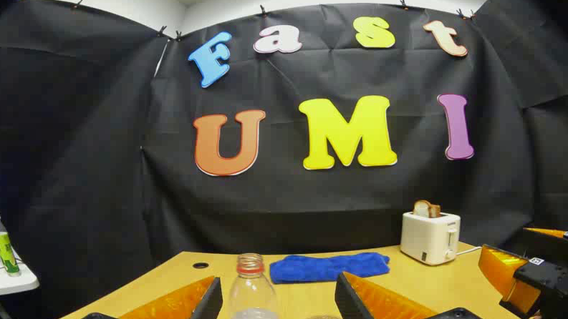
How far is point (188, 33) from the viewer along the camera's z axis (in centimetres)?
99.8

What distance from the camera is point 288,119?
80.3 centimetres

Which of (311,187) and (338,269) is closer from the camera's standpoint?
(338,269)

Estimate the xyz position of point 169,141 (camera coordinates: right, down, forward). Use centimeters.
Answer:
(-45.5, -9.3, 82.3)

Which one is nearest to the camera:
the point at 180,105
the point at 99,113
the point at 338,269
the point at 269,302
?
the point at 269,302

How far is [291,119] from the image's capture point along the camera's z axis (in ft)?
2.63

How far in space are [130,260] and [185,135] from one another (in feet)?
1.96

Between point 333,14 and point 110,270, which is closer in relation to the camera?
point 110,270

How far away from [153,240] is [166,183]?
0.27 metres

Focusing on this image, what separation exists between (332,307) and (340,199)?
42.1cm

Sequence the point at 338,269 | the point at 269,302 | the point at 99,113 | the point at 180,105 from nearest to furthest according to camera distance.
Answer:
the point at 269,302 < the point at 338,269 < the point at 99,113 < the point at 180,105

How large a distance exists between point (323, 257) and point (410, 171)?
1.469ft

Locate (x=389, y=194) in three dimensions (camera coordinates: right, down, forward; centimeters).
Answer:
(35.9, 12.7, 70.5)

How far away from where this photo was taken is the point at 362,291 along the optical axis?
110 mm

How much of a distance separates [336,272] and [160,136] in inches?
33.18

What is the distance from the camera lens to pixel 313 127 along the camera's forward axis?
0.78 metres

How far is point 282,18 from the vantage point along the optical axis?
0.93 meters

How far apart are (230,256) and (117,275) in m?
0.45

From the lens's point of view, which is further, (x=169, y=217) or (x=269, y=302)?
(x=169, y=217)

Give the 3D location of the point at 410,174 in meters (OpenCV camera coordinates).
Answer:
(0.442, 0.050, 0.702)

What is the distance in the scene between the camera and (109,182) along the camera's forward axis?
633 millimetres

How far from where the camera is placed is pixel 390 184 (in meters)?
0.71

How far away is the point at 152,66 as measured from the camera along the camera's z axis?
882 millimetres
